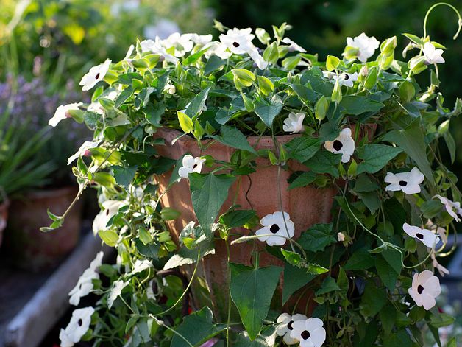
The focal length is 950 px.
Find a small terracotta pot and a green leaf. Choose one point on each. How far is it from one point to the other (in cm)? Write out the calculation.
Small terracotta pot: at (247, 198), depth ~ 105.5 cm
Green leaf: at (253, 294), depth ~ 98.6 cm
Difference in the image plane ~ 9.8 cm
Depth difference = 105.5 - 98.6 = 6.9 cm
Straight-line distance = sqrt(difference in the image plane**2 + depth difference**2) = sqrt(9.8**2 + 6.9**2) = 12.0 cm
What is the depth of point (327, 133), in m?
1.016
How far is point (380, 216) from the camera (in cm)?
106.8
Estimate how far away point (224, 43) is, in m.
1.098
